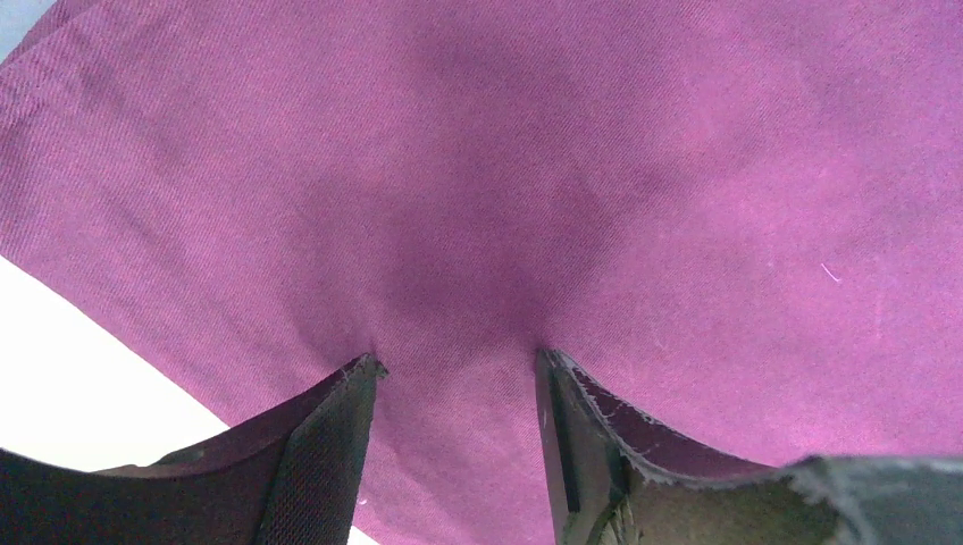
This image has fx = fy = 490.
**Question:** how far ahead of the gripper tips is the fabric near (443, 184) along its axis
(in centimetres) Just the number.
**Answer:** 3.0

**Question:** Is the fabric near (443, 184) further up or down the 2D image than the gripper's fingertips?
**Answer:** up

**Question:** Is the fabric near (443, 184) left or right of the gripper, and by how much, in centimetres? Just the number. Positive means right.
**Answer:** -0.5

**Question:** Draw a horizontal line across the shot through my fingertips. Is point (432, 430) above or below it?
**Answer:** below

